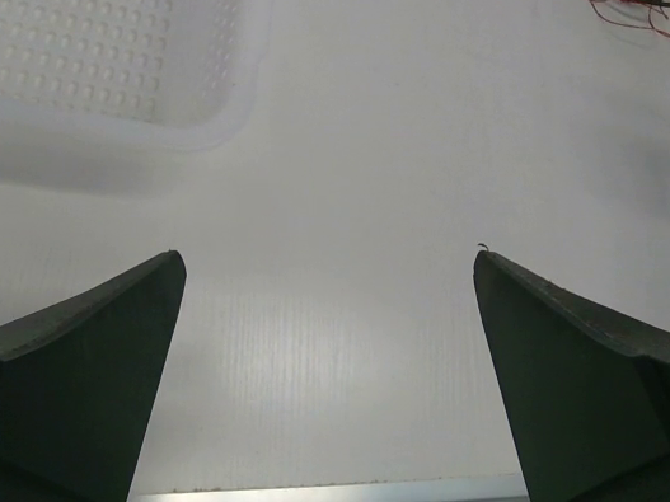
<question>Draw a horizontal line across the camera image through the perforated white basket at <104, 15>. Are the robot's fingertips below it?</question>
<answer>Yes.</answer>
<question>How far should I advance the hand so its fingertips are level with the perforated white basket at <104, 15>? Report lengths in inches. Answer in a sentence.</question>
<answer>In the gripper's forward direction, the gap from the tips to the perforated white basket at <104, 15> measures 9.7 inches.</answer>
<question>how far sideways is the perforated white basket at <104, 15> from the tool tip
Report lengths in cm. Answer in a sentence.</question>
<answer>Laterally, the perforated white basket at <104, 15> lies away from the gripper tips by 14.4 centimeters left.</answer>
